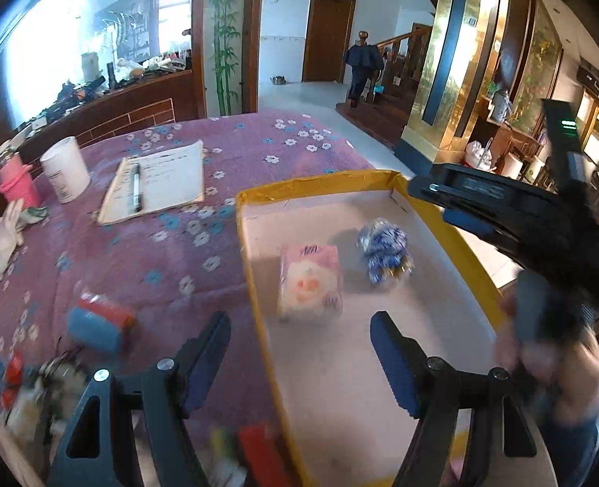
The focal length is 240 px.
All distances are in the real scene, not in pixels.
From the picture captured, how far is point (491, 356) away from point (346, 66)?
526.4 cm

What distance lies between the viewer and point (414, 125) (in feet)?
5.77

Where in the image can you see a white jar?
(66, 168)

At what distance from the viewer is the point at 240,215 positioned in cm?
24.3

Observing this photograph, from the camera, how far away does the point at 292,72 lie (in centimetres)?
369.2

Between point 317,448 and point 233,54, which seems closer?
point 317,448

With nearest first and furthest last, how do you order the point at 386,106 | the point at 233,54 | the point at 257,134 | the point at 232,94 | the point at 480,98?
the point at 257,134 → the point at 233,54 → the point at 232,94 → the point at 480,98 → the point at 386,106

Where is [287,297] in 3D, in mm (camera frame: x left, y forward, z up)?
(10, 197, -45)

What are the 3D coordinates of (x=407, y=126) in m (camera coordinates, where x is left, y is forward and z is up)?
(-0.970, 1.835, 1.059)

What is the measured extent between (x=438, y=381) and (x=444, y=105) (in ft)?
6.76

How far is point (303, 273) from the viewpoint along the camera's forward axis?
213 millimetres

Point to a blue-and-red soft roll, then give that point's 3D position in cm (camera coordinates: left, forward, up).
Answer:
(100, 324), at (19.3, 16.3, -7.6)

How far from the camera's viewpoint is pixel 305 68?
3.71 metres

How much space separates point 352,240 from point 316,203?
6.9cm

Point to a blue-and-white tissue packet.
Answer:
(386, 254)

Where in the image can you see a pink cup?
[17, 182]

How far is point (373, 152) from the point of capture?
2088 mm

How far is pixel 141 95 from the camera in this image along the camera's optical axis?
2.321ft

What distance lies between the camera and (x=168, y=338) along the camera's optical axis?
18.5 centimetres

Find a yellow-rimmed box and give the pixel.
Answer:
(247, 221)

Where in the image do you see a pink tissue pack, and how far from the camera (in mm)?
(310, 284), 206 mm

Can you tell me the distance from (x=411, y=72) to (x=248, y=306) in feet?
11.84

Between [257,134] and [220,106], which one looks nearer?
[257,134]
